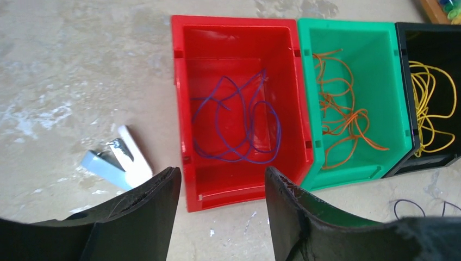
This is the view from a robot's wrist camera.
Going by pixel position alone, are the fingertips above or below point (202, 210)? above
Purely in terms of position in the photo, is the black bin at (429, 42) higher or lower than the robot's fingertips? higher
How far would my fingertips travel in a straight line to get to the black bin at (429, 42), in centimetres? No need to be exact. 33 centimetres
